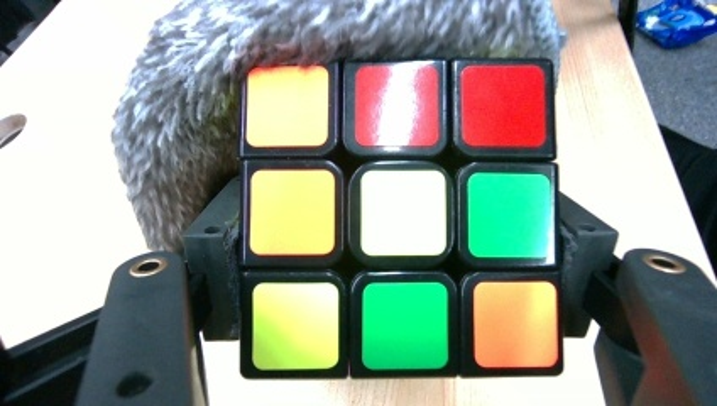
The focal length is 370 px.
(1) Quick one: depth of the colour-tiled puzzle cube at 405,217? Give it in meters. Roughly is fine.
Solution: Approx. 0.08 meters
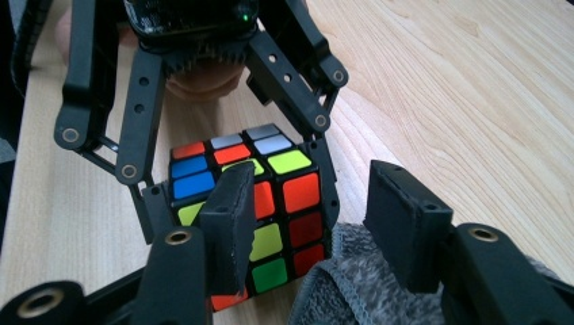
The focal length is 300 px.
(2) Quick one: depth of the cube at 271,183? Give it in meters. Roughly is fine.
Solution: Approx. 0.10 meters
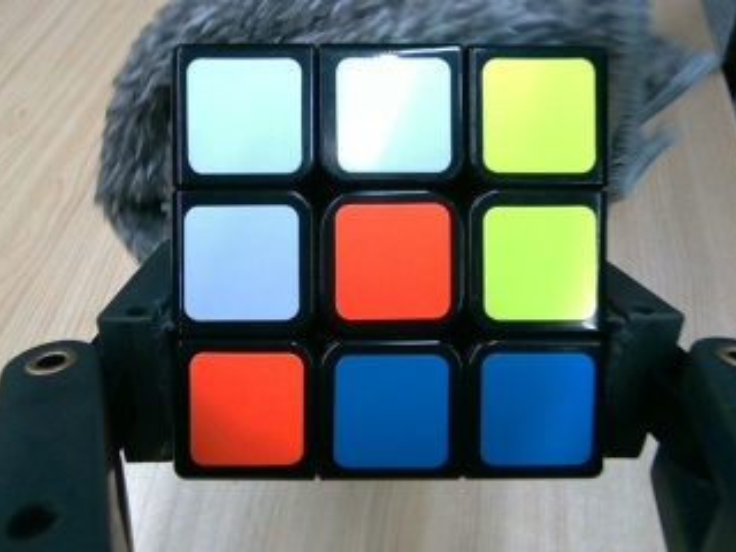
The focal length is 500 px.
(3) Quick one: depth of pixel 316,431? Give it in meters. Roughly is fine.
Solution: Approx. 0.08 meters
